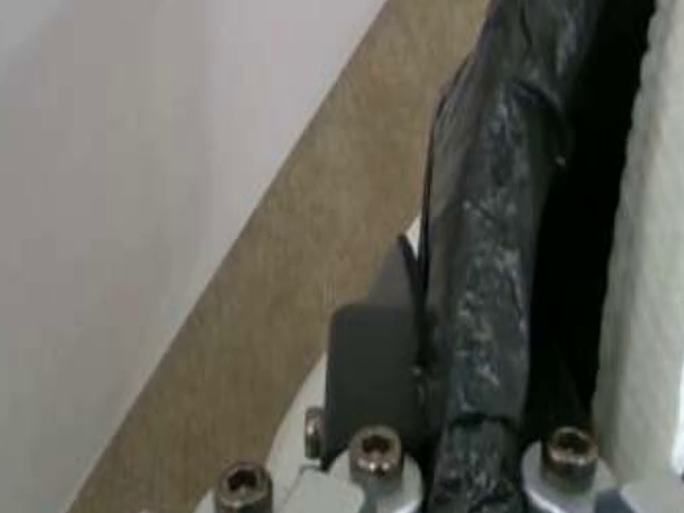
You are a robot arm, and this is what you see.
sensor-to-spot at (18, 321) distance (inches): 13.7
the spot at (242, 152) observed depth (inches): 20.7
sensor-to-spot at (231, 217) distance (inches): 21.9
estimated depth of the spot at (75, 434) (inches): 17.8
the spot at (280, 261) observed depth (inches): 22.9
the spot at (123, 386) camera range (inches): 19.3
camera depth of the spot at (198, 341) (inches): 21.2
